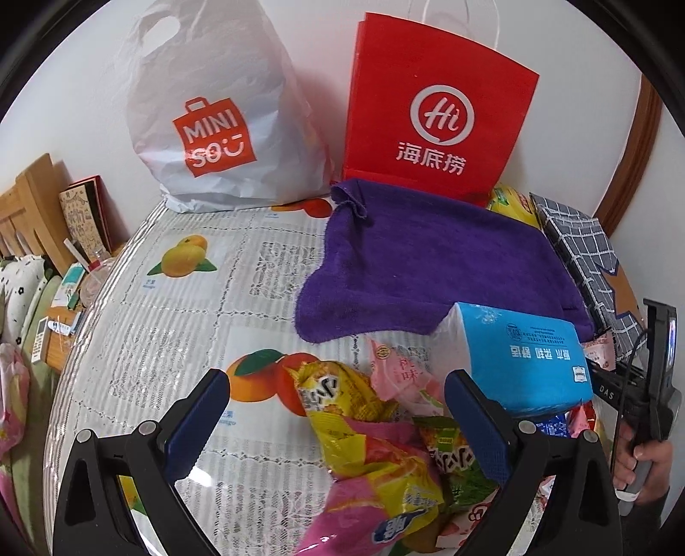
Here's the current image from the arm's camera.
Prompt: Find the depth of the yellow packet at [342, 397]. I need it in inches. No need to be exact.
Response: 6 in or so.

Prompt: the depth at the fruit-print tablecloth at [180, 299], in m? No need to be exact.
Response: 0.22 m or so.

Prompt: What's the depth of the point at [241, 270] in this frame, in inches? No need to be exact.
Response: It's about 10 in away.

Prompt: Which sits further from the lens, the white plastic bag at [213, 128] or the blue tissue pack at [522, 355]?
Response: The white plastic bag is the more distant one.

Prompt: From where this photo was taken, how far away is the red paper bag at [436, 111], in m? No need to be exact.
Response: The camera is 0.24 m from the red paper bag at [436, 111].

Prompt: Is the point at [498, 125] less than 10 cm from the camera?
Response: No

